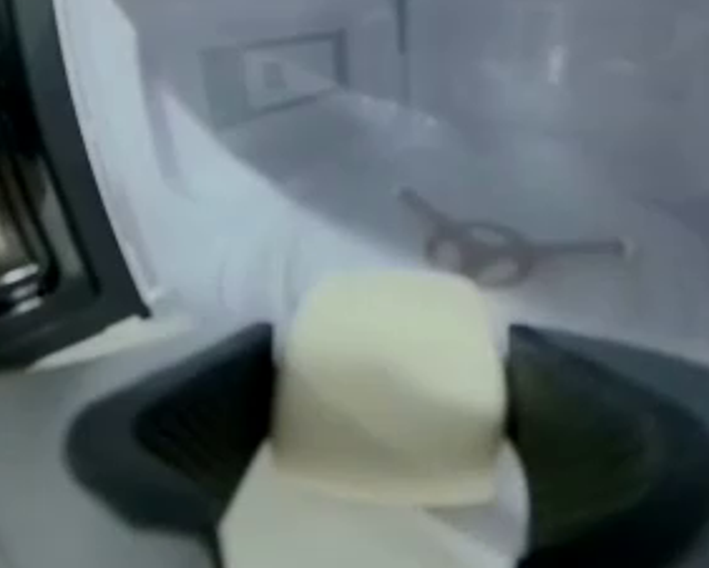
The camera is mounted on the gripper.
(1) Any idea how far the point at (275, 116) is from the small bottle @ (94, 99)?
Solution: I can't answer that: there isn't a small bottle in the photo.
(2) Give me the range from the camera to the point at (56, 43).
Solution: The camera is separated from the point at (56, 43) by 0.132 m.
